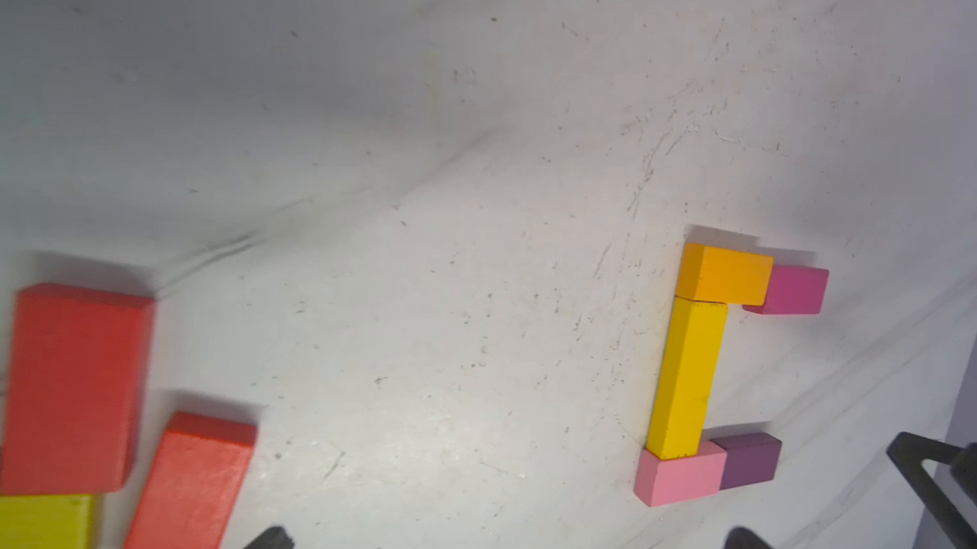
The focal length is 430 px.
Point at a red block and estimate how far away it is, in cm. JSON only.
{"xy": [81, 339], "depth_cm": 13.2}
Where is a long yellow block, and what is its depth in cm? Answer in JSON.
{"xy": [699, 320], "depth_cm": 24.5}
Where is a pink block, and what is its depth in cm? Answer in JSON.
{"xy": [673, 480], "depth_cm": 26.4}
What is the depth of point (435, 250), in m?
0.187
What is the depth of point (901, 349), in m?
0.385
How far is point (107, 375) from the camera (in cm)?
13.7
